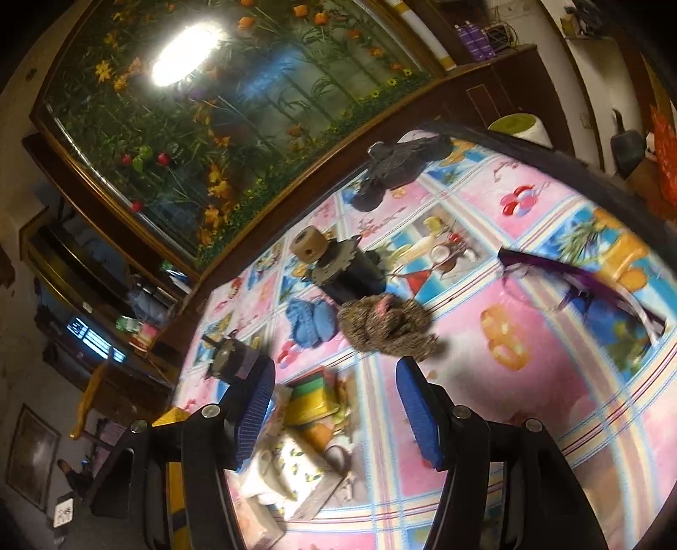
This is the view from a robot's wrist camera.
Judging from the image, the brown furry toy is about 75 mm long.
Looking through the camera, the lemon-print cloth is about 159 mm away.
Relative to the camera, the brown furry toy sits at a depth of 170 mm.
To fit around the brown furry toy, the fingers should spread 43 mm.
